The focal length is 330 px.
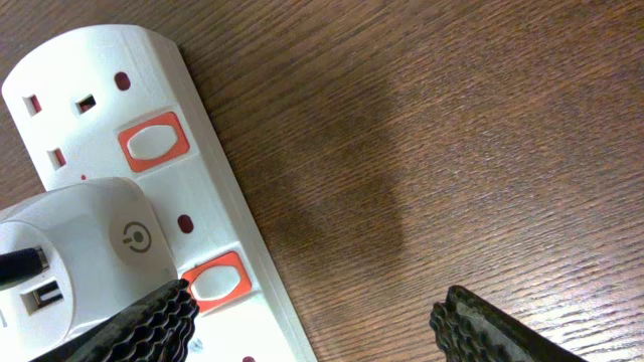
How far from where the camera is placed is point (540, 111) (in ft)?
0.359

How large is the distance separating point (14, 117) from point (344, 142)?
130 mm

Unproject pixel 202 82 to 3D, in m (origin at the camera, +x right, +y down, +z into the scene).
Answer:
(-0.049, -0.041, 0.136)

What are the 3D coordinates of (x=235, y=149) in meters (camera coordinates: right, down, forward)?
(-0.034, -0.013, 0.135)

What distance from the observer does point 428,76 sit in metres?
0.117

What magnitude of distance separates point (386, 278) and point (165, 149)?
0.095 m

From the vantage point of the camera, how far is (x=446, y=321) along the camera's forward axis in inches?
3.66

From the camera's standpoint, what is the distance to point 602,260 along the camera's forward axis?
0.109 meters

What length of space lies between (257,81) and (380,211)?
7.1 centimetres

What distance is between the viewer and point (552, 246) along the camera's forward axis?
112 mm

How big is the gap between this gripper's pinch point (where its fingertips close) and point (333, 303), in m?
0.041

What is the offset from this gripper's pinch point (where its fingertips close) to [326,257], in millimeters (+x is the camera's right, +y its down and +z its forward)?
(3, -4, 37)

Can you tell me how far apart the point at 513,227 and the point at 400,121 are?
55mm

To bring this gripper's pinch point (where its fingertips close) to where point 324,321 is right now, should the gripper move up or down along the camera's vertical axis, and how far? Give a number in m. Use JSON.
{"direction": "down", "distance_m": 0.023}

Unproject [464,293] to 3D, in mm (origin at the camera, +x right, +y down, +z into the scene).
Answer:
(38, 29, 84)

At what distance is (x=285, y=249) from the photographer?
0.442 feet

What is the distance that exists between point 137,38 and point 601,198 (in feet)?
0.554

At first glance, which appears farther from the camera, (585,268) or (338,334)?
(338,334)

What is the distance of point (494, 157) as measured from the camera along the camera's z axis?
11.4 centimetres

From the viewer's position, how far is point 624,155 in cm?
10.5

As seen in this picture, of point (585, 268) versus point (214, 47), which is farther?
point (214, 47)

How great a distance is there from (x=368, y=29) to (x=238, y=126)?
6.3 cm

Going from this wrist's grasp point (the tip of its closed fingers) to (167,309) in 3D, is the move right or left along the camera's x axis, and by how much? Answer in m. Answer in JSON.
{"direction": "left", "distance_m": 0.037}

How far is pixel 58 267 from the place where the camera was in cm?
8.4
